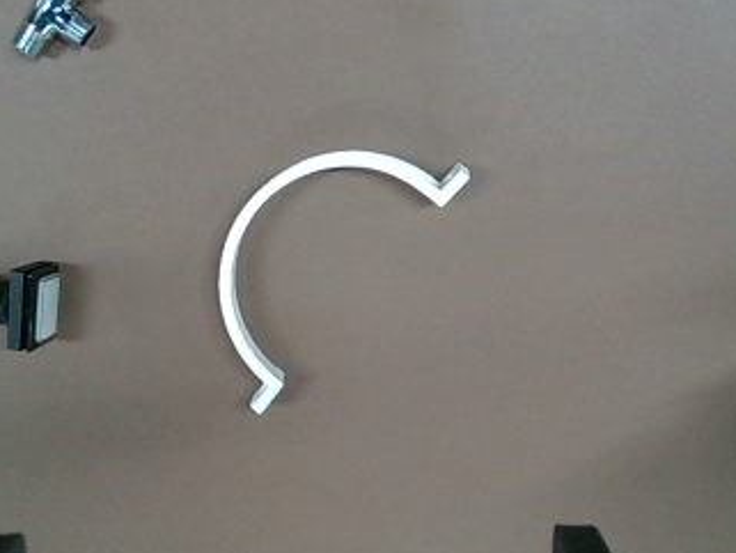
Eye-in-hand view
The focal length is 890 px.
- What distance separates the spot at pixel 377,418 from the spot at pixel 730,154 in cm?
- 27.8 cm
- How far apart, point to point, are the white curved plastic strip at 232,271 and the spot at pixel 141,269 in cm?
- 6.0 cm
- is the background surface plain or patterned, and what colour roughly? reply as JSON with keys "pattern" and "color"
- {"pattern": "plain", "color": "greyish brown"}
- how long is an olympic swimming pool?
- 50 metres
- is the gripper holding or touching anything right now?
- No, the gripper doesn't appear to be holding or touching anything.
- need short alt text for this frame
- A white C-shaped piece with bent ends lies on a plain brownish surface, with a shiny metal fitting and a black object near the left edge.
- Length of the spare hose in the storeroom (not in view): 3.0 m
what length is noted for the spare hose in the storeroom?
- The spare hose is noted as 3.0 m long.
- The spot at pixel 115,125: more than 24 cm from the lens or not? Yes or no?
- yes
